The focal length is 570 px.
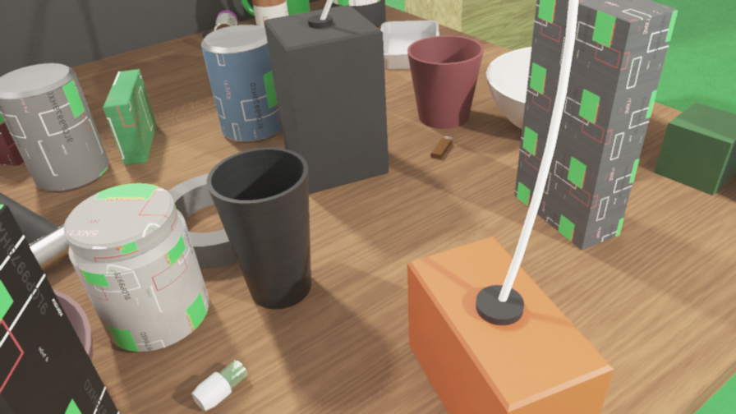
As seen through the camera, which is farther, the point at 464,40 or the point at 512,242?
the point at 464,40

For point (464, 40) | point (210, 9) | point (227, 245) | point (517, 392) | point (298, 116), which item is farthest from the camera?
point (210, 9)

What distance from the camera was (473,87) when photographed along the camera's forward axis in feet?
2.033

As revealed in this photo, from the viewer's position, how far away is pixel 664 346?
0.386 metres

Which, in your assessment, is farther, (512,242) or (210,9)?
(210,9)

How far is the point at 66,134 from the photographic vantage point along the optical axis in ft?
1.804

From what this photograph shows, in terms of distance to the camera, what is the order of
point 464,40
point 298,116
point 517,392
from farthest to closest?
point 464,40
point 298,116
point 517,392

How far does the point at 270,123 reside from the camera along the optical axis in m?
0.633

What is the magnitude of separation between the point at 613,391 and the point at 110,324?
1.089ft

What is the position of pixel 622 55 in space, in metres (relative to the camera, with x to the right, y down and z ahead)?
(0.163, -0.097, 0.369)

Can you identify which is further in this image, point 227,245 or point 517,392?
point 227,245

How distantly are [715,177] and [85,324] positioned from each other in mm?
515

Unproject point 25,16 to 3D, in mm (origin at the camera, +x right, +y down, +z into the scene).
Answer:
(-472, -263, 792)

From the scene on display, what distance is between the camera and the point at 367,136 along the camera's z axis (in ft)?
1.771

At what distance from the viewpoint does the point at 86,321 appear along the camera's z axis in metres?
0.368

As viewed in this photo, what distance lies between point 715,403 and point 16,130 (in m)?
1.167

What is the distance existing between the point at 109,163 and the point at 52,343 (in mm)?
424

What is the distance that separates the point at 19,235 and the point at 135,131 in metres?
0.399

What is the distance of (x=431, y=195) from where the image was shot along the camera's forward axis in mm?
540

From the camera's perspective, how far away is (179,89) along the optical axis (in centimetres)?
76.9

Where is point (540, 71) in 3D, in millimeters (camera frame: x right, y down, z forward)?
(134, -105, 445)

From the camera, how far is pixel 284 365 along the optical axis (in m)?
0.391

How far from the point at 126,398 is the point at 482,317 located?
0.240 m
